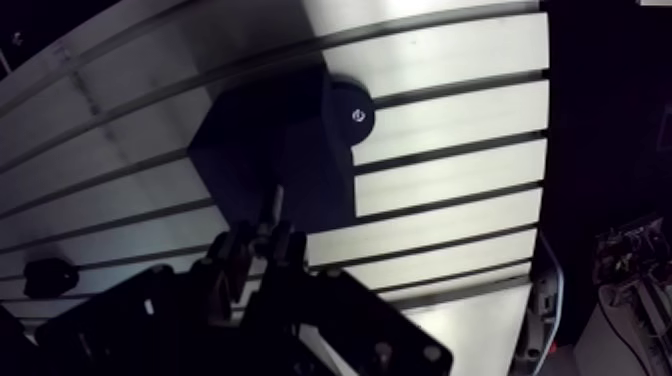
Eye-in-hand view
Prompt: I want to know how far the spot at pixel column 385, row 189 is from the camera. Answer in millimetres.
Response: 295

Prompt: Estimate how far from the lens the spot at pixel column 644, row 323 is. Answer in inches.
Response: 54.8

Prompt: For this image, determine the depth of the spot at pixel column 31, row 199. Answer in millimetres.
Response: 305

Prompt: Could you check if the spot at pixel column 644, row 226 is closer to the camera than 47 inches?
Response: No

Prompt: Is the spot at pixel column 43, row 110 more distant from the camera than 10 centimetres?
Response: Yes

